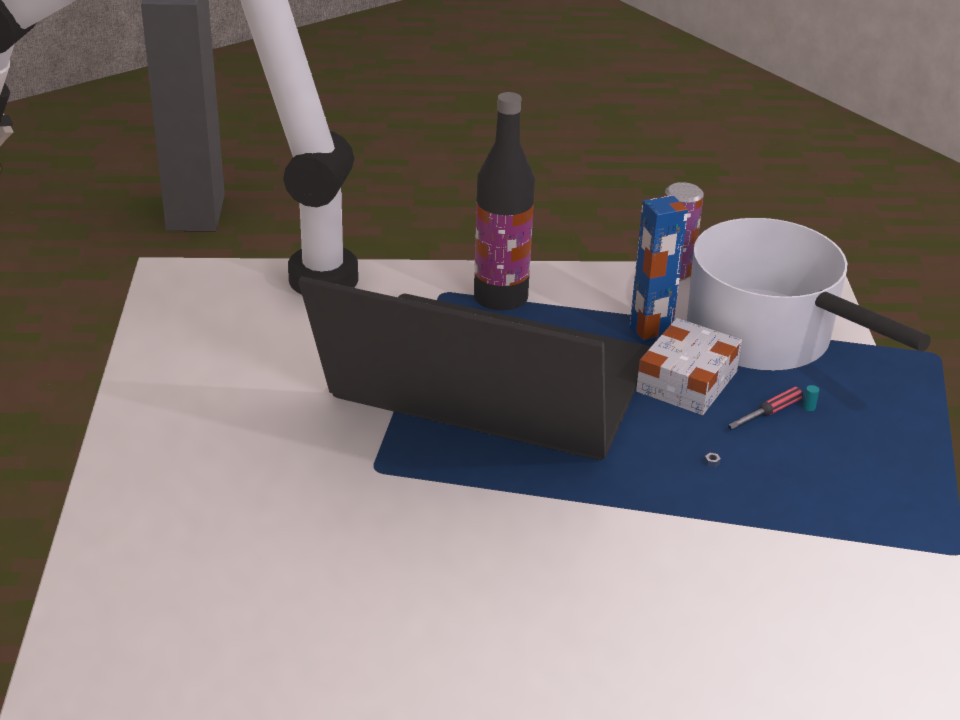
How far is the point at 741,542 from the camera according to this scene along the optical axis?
164.8 centimetres

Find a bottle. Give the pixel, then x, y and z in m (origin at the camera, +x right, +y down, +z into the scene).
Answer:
(504,215), at (0.032, -0.190, 1.928)

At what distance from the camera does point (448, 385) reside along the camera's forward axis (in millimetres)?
1735

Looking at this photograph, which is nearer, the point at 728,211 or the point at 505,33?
the point at 728,211

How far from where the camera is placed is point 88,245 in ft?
12.549

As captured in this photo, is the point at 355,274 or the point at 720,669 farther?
the point at 355,274

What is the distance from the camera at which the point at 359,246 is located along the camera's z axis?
12.661ft

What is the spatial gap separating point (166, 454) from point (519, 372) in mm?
436

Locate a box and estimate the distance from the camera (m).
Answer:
[688,366], 1.832 m

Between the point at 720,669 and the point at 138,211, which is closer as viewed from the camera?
the point at 720,669

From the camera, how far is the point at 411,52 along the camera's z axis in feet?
15.982

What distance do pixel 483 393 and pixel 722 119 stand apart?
300.7 cm

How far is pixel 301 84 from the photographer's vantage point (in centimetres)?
187.2

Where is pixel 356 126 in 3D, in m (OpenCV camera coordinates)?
(-0.372, -0.703, 4.422)

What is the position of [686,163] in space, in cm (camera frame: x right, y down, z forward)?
(60.3, -57.4, 428.9)

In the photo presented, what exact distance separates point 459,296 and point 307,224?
0.233m

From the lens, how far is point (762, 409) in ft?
5.998

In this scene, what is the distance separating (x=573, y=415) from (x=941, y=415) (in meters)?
0.497

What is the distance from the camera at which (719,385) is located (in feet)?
6.098
